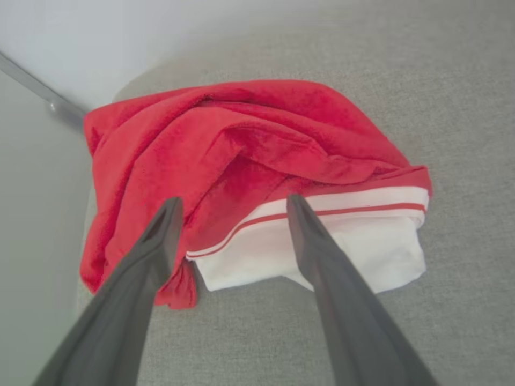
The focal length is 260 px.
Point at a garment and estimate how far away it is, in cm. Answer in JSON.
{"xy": [238, 134], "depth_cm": 15.2}
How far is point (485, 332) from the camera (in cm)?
13.7
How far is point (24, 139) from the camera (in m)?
0.43
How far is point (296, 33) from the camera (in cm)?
27.5
